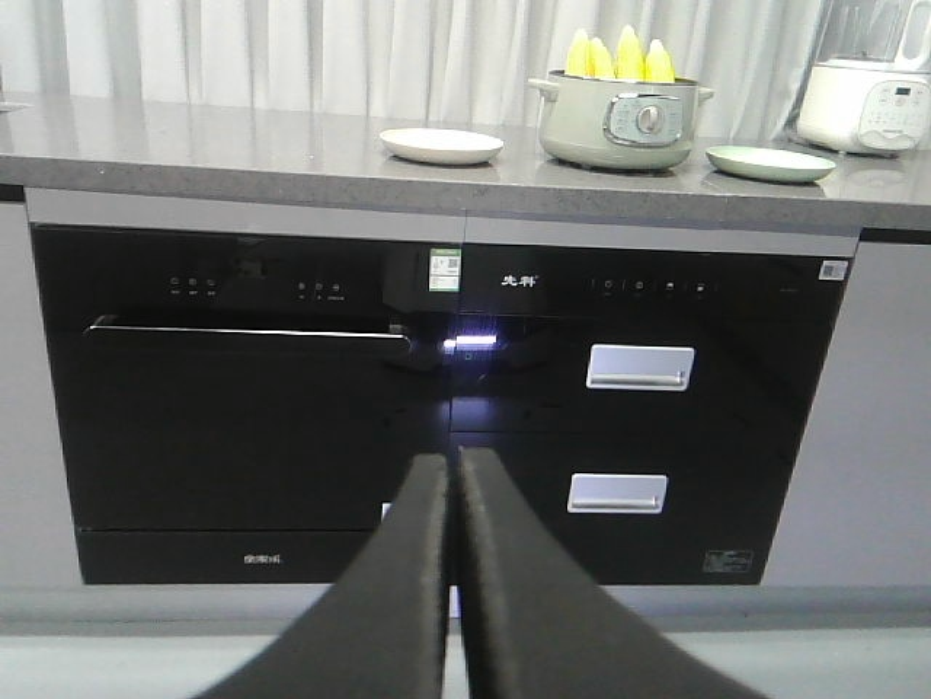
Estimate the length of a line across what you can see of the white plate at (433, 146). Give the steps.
Physical size ≈ 18.8 cm
Opposite edges: (386, 146), (502, 146)
Apparent size = 502 − 386 = 116 px
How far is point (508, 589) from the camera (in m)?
0.077
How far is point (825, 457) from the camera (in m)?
1.215
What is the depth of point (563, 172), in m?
1.090
